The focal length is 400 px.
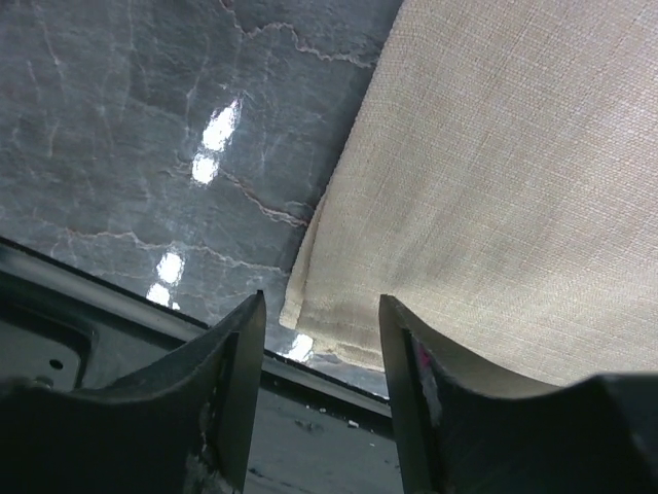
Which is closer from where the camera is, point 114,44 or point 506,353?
point 114,44

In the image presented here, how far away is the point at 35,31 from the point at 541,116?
0.526 ft

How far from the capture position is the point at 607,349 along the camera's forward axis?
0.554ft

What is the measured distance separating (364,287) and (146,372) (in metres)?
0.096

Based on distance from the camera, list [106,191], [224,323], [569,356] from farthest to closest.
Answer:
[569,356]
[106,191]
[224,323]

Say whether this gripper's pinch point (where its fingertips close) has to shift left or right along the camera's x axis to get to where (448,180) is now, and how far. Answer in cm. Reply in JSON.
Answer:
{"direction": "right", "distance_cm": 4.4}

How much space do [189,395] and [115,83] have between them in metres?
0.110

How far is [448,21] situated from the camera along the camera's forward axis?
115mm

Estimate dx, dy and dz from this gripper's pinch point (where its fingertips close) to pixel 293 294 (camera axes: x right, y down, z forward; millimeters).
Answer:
(-12, -1, 17)

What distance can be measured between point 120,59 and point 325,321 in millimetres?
121

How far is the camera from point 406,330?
0.106 m

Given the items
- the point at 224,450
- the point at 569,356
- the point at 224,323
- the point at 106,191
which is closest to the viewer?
the point at 224,450

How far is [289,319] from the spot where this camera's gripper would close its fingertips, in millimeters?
29

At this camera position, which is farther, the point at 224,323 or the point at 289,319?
the point at 289,319

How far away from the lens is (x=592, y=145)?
0.423 feet

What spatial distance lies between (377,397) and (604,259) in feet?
0.372

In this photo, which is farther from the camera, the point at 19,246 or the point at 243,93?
the point at 19,246

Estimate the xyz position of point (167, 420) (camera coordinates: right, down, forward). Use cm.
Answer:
(-2.3, 2.5, 5.8)

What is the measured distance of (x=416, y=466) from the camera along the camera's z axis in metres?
0.091

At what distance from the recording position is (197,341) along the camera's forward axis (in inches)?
3.96

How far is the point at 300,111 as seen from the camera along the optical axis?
0.427ft

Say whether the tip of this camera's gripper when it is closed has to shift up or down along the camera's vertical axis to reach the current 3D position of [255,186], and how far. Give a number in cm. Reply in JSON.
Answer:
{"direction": "up", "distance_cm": 4.3}

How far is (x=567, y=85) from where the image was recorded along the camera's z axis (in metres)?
0.121

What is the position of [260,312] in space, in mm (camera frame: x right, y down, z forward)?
(-23, 22, 136)

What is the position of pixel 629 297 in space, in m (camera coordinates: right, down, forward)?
(0.119, 0.020, 0.156)

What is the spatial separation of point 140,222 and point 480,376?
0.434 feet

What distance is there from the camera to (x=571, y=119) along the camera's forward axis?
126mm
